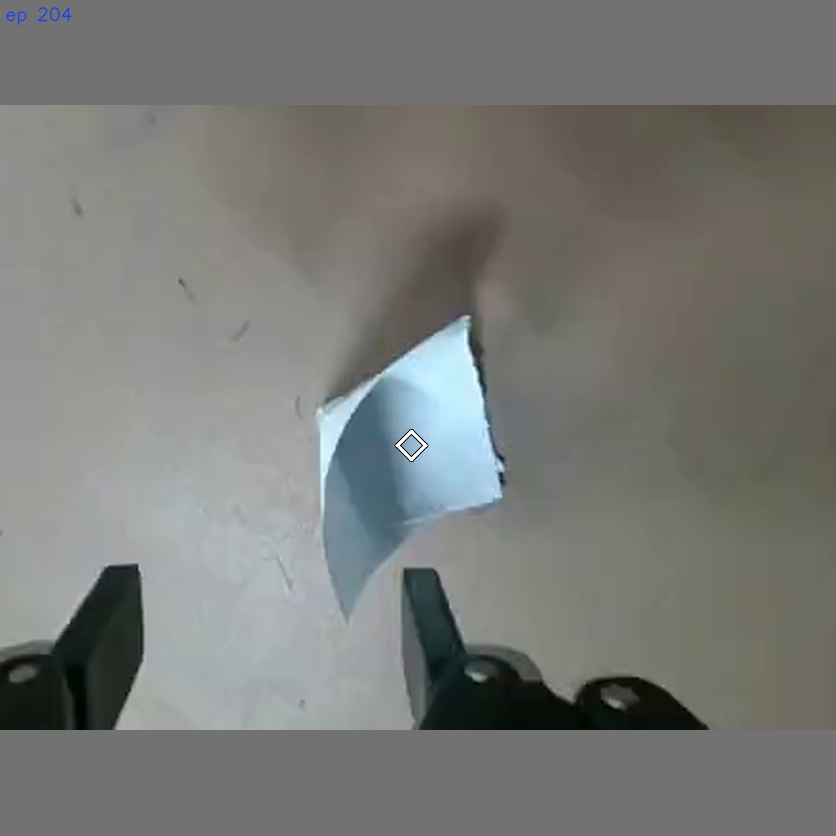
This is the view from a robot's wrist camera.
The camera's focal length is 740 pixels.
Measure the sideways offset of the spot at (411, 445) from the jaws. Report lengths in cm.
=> Right by 3.6 cm.
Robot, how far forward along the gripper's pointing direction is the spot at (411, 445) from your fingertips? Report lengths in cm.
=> 5.5 cm.
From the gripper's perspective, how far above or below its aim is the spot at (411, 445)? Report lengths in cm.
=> Up by 1.8 cm.
